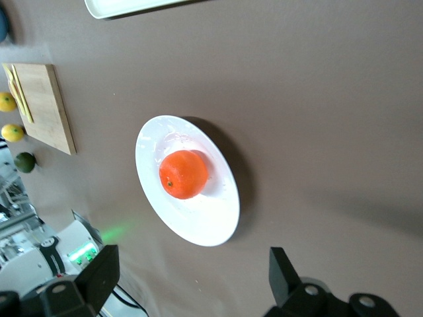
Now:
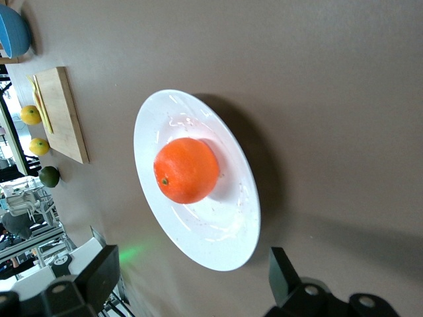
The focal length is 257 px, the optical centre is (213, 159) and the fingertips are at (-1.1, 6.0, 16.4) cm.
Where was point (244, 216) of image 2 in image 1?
[226, 207]
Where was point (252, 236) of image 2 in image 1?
[233, 222]
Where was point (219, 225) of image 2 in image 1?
[206, 212]
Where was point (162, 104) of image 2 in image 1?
[163, 123]
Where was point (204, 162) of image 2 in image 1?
[199, 169]
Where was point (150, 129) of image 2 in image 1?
[151, 138]
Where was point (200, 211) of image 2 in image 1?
[191, 202]
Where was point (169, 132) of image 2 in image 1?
[167, 142]
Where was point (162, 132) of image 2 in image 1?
[161, 141]
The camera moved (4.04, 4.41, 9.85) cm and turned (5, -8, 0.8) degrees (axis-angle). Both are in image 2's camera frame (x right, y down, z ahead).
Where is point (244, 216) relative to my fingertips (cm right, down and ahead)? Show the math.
Same point in image 1: (226, 207)
Lens distortion: small
Without the rotation = (226, 207) rotated by (-5, 8, -0.8) degrees = (264, 231)
Disparity in x = 264 − 244 = 20 px
Pixels from centre = 264 − 213 = 51 px
Depth = (focal length × move right − pixels from centre × move ahead) / disparity = (257 × 4.04 − 51 × 9.85) / 20 = (1038.28 − 502.35) / 20 = 535.93 / 20 = 26.8 cm
Right of the camera = (x − centre x) × depth / focal length = (244 − 213) × 26.8 / 257 = 3.2 cm
Down from the camera = (y − centre y) × depth / focal length = (216 − 159) × 26.8 / 257 = 5.9 cm
From the fingertips = (right, down, depth) − fingertips = (3.2, 5.9, 26.8) − (-1.1, 6.0, 16.4) = (4.3, -0.1, 10.4) cm
Between the fingers? no
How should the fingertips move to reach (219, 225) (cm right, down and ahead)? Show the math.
Same point in image 1: (206, 212)
Lens distortion: small
Without the rotation = (206, 212) rotated by (-5, 8, -0.8) degrees = (243, 236)
Disparity in x = 243 − 219 = 24 px
Pixels from centre = 243 − 213 = 30 px
Depth = (focal length × move right − pixels from centre × move ahead) / disparity = (257 × 4.04 − 30 × 9.85) / 24 = (1038.28 − 295.5) / 24 = 742.78 / 24 = 30.9 cm
Right of the camera = (x − centre x) × depth / focal length = (219 − 213) × 30.9 / 257 = 0.7 cm
Down from the camera = (y − centre y) × depth / focal length = (225 − 159) × 30.9 / 257 = 7.9 cm
From the fingertips = (right, down, depth) − fingertips = (0.7, 7.9, 30.9) − (-1.1, 6.0, 16.4) = (1.8, 1.9, 14.5) cm
Between the fingers? no
